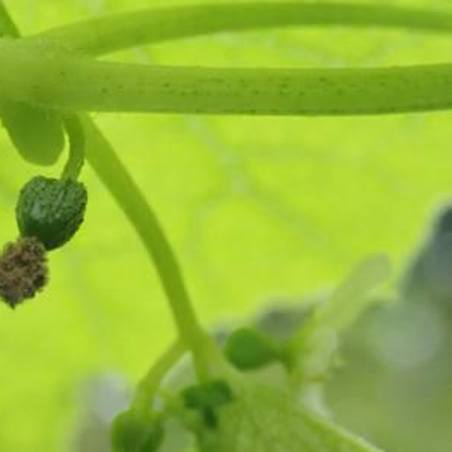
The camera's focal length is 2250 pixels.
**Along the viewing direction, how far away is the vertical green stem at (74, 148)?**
6.3in

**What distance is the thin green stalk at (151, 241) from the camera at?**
7.0in

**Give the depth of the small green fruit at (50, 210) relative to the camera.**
6.3in

